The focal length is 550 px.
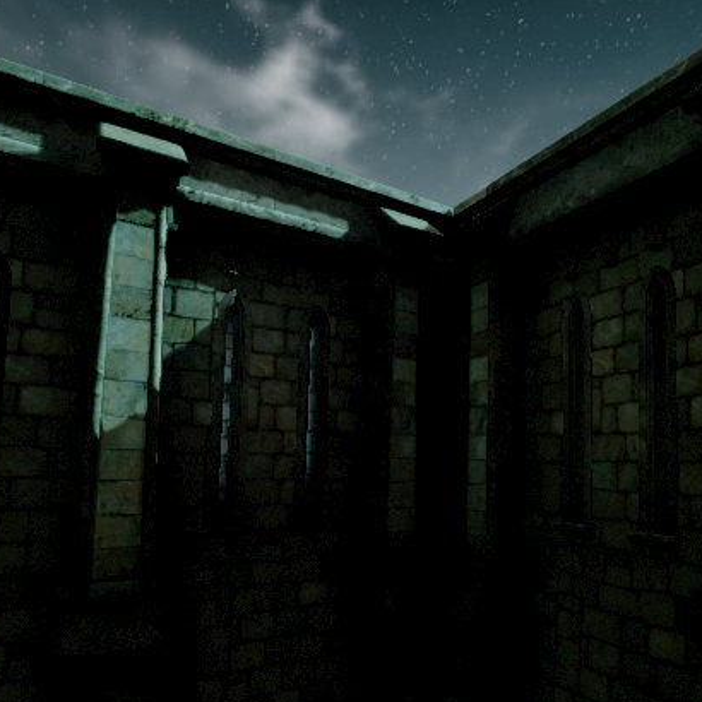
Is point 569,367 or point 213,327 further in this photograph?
point 213,327

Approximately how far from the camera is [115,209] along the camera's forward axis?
577 cm

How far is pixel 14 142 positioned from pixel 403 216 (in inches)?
159

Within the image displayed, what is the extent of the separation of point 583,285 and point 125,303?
469 cm

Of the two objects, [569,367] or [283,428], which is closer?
[569,367]

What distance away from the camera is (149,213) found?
5.93 meters

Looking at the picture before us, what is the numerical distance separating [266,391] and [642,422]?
411 centimetres

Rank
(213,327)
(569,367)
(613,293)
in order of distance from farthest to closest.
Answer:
1. (213,327)
2. (569,367)
3. (613,293)

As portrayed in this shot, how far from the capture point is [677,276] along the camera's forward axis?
4.86m

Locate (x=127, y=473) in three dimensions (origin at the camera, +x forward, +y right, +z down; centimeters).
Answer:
(538, -208, 120)

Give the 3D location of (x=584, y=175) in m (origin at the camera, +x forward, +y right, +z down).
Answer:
(5.82, 2.50, -1.82)

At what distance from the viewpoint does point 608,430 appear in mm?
5242

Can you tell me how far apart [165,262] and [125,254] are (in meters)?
0.35

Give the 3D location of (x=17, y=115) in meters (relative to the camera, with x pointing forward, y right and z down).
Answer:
(5.83, -3.01, -2.10)

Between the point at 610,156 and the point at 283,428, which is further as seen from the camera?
the point at 283,428

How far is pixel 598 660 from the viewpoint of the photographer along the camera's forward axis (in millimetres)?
4821

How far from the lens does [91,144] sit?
19.9 feet

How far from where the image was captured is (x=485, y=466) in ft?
20.4

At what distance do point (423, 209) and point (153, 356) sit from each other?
3.99 metres

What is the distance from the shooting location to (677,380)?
467cm

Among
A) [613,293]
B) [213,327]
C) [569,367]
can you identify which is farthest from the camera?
[213,327]

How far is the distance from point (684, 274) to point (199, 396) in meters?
5.05

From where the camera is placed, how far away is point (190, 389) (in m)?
6.22
